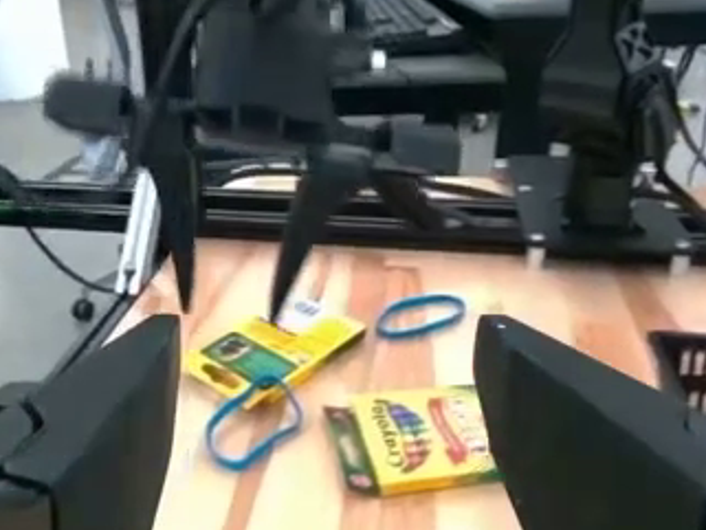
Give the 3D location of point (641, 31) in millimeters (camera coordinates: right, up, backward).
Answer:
(208, 171, -541)

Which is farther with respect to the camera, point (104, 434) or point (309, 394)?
point (309, 394)

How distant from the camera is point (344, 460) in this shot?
0.39 meters

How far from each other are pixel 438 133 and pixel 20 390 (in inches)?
11.96

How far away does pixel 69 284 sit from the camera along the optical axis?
2225mm

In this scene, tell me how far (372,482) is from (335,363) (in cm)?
10.9

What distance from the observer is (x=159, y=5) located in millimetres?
552

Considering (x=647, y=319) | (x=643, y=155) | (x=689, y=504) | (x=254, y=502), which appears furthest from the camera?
(x=643, y=155)

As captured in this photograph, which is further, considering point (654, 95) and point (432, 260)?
point (432, 260)

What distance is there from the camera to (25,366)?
6.014 feet

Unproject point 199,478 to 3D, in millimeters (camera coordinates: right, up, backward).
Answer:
(-83, -114, -383)

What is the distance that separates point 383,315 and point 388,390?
84mm

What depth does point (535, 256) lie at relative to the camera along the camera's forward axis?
0.60 metres

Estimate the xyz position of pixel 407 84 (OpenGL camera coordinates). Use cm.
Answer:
(6.8, 23.3, -92.6)

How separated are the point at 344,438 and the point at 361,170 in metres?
0.17

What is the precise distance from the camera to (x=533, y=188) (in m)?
0.68

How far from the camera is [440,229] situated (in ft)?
2.03

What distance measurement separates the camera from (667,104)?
56.1 cm

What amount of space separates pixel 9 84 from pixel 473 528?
416.9 cm

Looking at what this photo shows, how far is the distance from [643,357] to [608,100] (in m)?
0.18

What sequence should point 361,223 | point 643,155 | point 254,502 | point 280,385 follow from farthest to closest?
point 361,223
point 643,155
point 280,385
point 254,502

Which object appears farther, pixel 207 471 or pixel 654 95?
pixel 654 95

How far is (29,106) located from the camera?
12.369 ft
